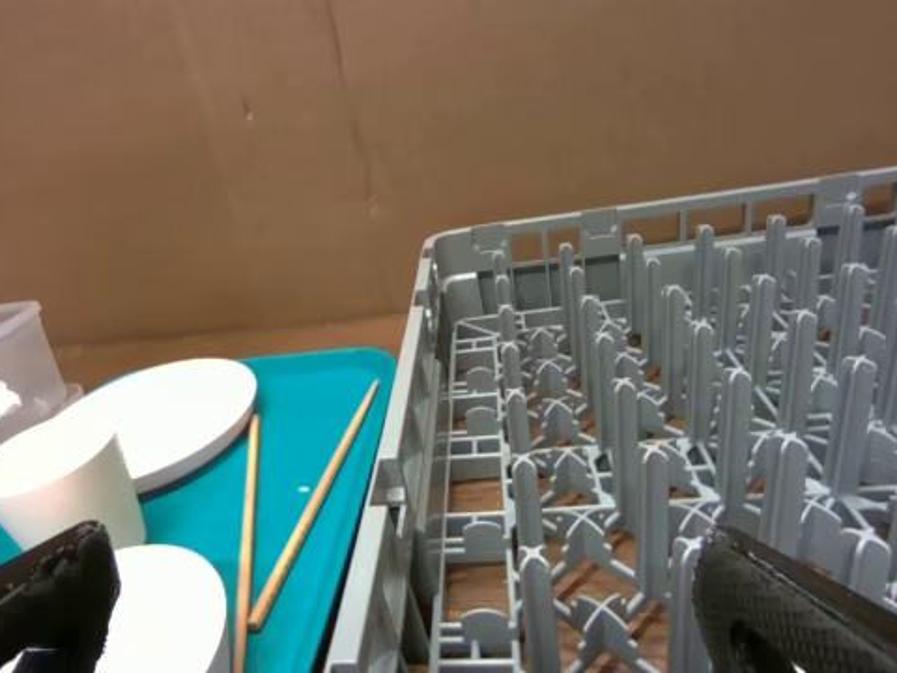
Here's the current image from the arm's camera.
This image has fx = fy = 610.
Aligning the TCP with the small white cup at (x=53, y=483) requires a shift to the left.
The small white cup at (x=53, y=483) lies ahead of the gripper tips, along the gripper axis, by 17.9 cm.
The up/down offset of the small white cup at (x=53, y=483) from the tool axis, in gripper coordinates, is 12.9 cm down.
